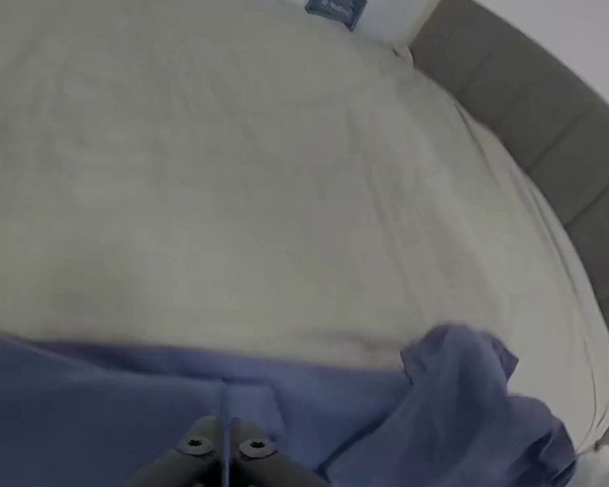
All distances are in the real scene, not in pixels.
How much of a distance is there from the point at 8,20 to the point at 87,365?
412mm

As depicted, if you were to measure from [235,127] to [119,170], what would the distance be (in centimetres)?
14.2

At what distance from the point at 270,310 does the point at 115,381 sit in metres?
0.119

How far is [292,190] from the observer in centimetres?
34.7

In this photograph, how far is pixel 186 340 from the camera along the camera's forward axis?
20.8 centimetres

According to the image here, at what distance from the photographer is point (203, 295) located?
233mm

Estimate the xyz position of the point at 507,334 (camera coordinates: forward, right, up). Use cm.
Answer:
(41.4, 24.9, -10.6)

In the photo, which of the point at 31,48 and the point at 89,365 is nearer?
the point at 89,365

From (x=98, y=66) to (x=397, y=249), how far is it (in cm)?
35.7

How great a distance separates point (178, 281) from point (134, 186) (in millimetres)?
82

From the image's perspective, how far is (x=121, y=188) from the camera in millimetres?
244

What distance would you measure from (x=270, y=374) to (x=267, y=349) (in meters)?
0.032

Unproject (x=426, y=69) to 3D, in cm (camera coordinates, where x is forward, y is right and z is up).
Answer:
(107.0, 39.3, 53.1)

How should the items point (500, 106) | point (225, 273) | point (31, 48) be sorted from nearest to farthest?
1. point (225, 273)
2. point (31, 48)
3. point (500, 106)

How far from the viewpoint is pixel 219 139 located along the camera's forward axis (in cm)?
33.6

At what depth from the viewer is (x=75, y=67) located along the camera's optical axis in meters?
0.294

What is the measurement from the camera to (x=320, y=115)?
47.2 centimetres

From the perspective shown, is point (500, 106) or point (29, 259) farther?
point (500, 106)

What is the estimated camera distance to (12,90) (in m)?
0.236

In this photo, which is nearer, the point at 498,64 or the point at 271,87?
the point at 271,87

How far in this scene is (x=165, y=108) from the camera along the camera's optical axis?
12.76 inches

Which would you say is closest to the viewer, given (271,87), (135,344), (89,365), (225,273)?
(89,365)

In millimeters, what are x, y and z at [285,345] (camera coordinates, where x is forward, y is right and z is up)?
(245, -11, -67)
